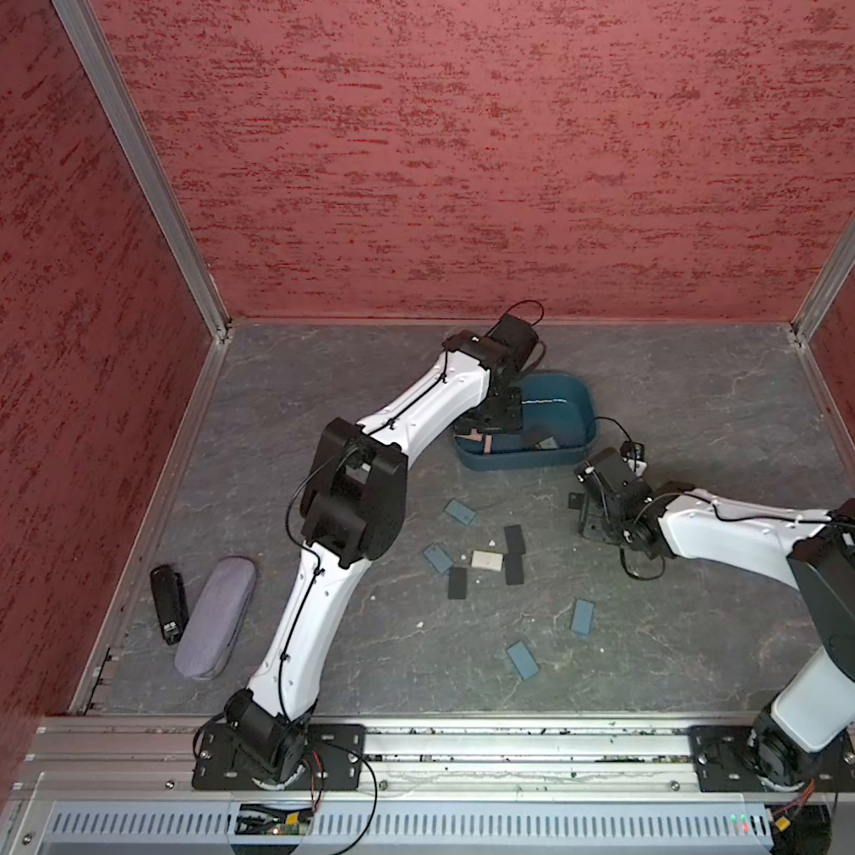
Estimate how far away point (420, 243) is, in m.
1.109
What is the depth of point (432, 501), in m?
0.988
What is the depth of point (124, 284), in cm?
94.6
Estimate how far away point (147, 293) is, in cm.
101.2
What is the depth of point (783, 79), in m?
0.889
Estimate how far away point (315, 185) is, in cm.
102.2
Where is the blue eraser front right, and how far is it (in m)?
(583, 615), 0.867 m
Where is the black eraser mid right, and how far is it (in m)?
(542, 436), 1.018 m
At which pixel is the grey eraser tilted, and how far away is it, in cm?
(611, 587), 89.6 cm
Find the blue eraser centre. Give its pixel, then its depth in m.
(436, 555), 0.917 m
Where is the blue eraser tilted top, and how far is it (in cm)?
(462, 512), 96.2 cm
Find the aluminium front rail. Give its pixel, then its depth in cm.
(536, 762), 76.8 cm
